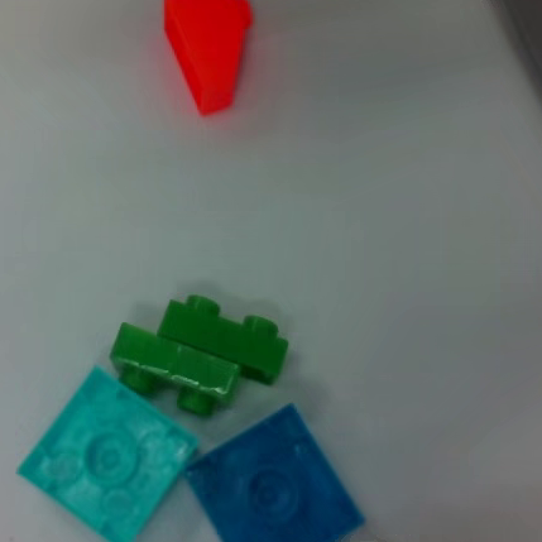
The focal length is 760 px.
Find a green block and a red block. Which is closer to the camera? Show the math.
Green block: at (250, 344), depth ≈ 18.5 cm
Red block: at (209, 18), depth ≈ 20.8 cm
Depths: 18.5 < 20.8
Closer to the camera: green block
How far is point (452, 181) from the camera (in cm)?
21.3
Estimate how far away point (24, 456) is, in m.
0.189
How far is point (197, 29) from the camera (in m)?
0.207
